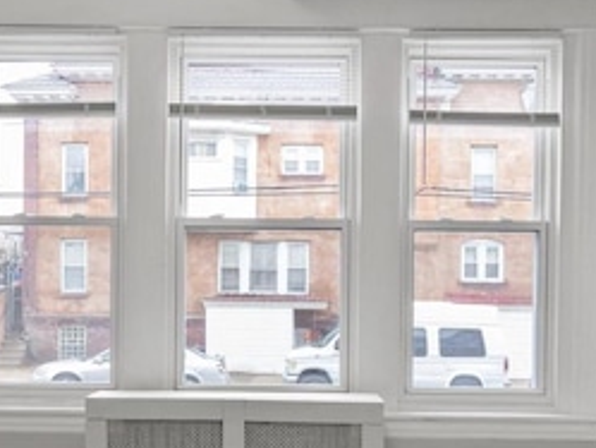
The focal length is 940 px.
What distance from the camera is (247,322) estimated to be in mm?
4275

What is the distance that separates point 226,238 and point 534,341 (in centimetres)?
148

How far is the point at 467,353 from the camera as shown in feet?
14.2

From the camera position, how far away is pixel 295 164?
4.30 m

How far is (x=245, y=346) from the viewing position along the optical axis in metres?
4.27

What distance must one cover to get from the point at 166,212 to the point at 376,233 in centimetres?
94

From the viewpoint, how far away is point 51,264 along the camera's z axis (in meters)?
4.23

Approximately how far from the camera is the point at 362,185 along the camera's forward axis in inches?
167

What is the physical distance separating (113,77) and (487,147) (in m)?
1.71

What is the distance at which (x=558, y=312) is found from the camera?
4243 mm

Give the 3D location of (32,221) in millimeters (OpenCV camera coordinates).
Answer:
(-1201, -10, 4217)

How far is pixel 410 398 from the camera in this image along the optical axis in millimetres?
4238

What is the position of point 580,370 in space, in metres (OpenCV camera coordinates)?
(1.25, 0.65, 4.21)

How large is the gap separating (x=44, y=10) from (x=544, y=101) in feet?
7.41

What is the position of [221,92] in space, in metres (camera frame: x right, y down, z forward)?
(-0.35, -0.58, 4.31)

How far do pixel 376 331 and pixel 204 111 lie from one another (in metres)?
1.25

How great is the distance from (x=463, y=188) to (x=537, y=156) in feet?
1.19

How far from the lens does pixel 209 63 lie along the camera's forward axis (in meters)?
4.34
